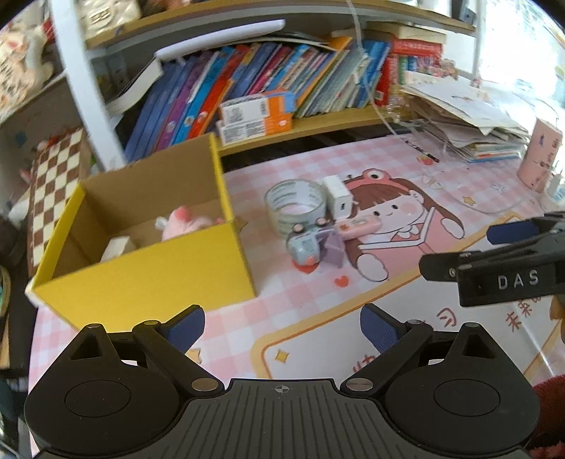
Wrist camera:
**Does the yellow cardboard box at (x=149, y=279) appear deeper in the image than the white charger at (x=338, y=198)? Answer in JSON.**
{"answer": false}

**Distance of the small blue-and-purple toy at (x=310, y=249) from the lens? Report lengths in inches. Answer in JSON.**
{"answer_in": 12}

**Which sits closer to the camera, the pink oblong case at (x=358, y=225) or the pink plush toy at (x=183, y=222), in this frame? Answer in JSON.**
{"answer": "pink plush toy"}

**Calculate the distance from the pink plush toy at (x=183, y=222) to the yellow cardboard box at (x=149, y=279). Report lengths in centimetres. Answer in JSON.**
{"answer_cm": 8}

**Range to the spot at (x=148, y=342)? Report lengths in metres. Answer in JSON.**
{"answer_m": 0.08}

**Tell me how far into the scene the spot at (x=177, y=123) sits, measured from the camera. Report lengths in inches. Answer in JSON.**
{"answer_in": 19}

